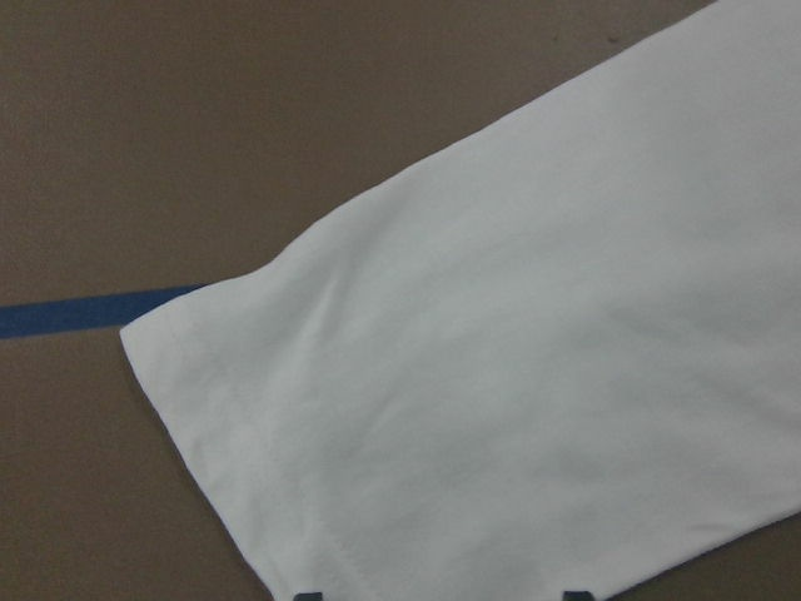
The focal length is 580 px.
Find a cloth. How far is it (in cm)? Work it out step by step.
Location: (510, 381)
Edge pixels: (447, 150), (671, 565)
Size in pixels = √((671 − 447)² + (565 − 150)²) = 472 px
True size ≈ 14.2 cm
Distance from the camera = focal length × true size ÷ size in pixels = 580 × 14.2 ÷ 472 = 17.4 cm
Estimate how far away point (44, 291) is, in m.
0.176
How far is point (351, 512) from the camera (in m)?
0.162
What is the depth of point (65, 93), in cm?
19.5
